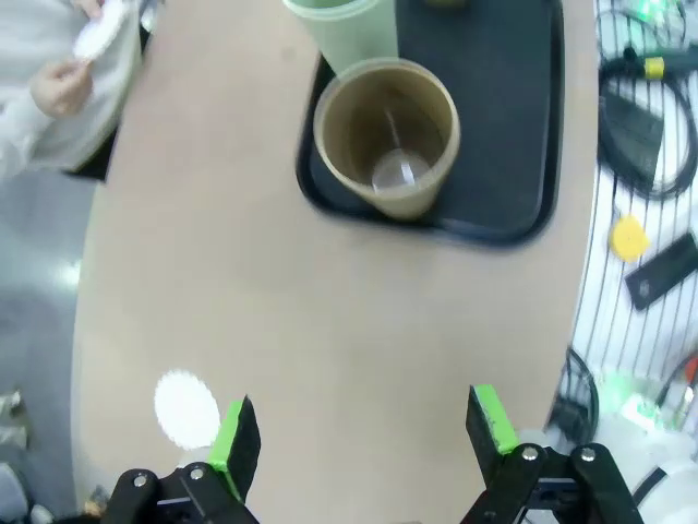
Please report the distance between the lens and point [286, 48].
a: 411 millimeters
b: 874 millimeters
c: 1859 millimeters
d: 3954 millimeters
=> a
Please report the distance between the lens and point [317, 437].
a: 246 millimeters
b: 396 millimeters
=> b
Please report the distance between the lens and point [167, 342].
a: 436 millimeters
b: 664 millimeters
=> a
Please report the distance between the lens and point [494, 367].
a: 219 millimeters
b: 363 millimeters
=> b
